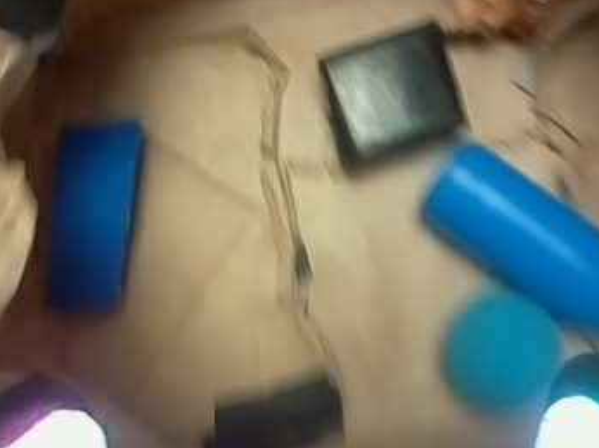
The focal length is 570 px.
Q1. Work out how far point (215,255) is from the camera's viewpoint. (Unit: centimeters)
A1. about 22 centimeters

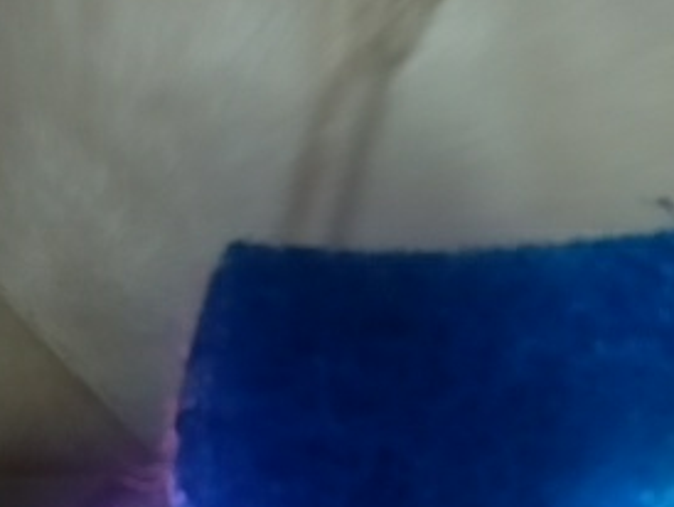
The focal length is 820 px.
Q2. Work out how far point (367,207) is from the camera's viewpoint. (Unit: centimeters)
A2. about 9 centimeters

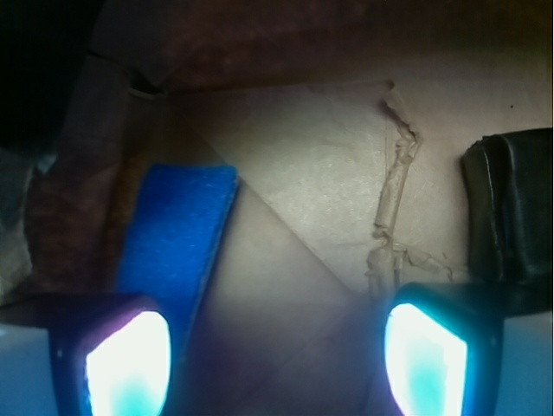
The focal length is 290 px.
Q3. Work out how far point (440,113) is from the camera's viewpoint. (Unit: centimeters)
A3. about 9 centimeters

